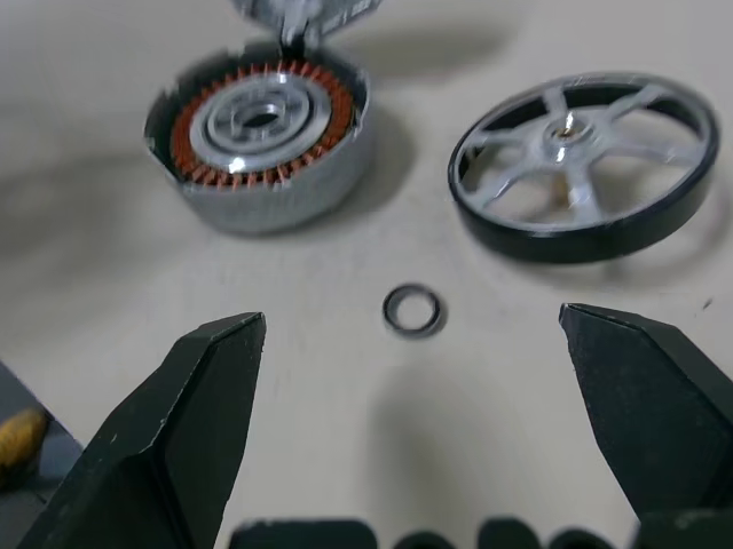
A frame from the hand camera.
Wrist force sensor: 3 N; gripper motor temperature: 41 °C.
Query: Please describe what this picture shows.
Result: The picture shows a pale surface holding a round metal part with copper-coloured windings, a spoked wheel-like part with a black rim and a small dark ring, with two dark gripper fingers in the foreground.
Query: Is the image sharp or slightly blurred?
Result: The image is slightly blurred.
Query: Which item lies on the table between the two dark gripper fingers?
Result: Ring
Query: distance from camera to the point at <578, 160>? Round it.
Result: 15 cm
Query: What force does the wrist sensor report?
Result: The wrist sensor reports a force of 3 N.
